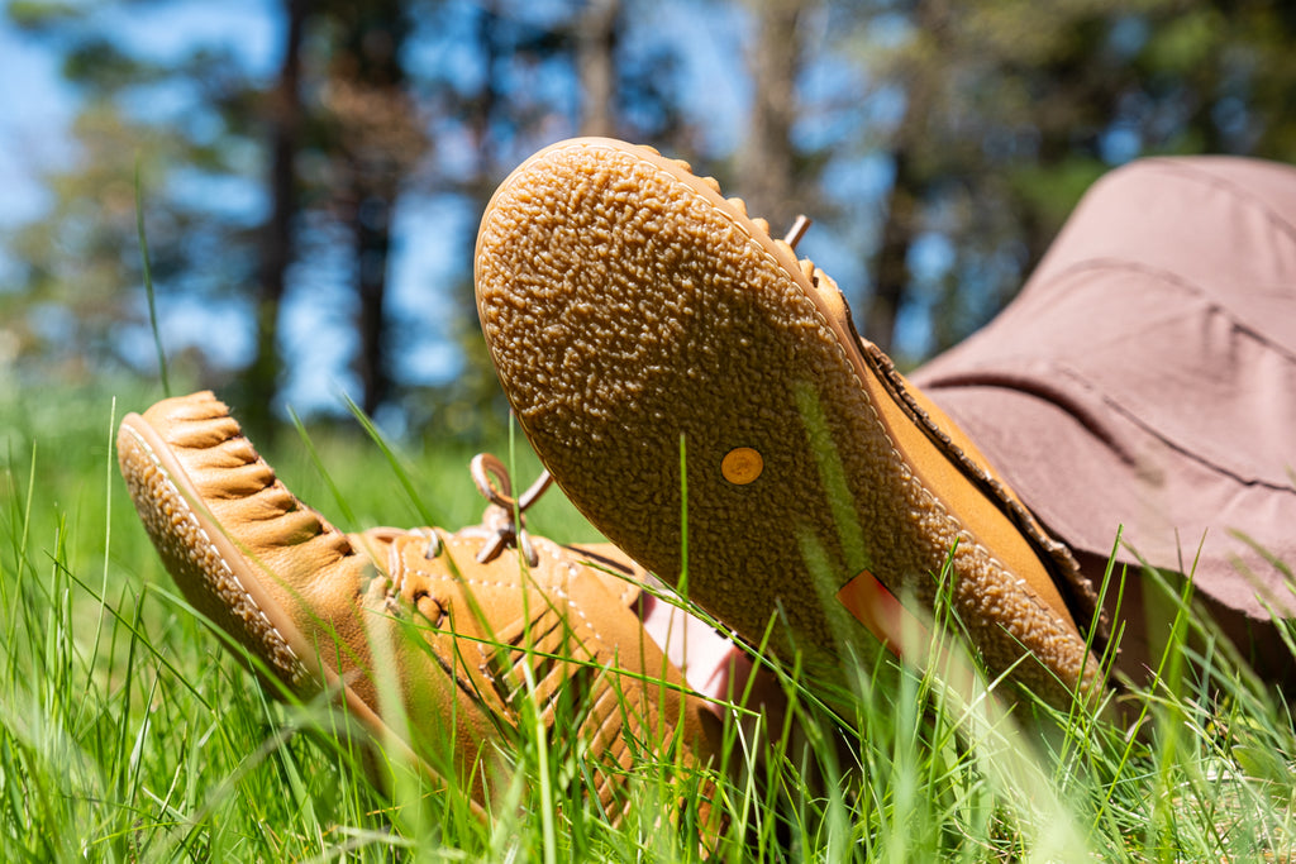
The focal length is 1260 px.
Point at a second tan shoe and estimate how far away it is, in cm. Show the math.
Pixel: (751, 419)
Opposite edges: (491, 201), (1072, 688)
Apparent span = √((1072 - 491)² + (688 - 201)²) = 758 px
Physical span ≈ 22.5 cm
Depth = focal length · physical span / apparent span = 1260 · 22.5 / 758 = 37.4 cm
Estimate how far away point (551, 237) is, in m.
0.368
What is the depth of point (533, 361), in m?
0.373
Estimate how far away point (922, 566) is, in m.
0.394
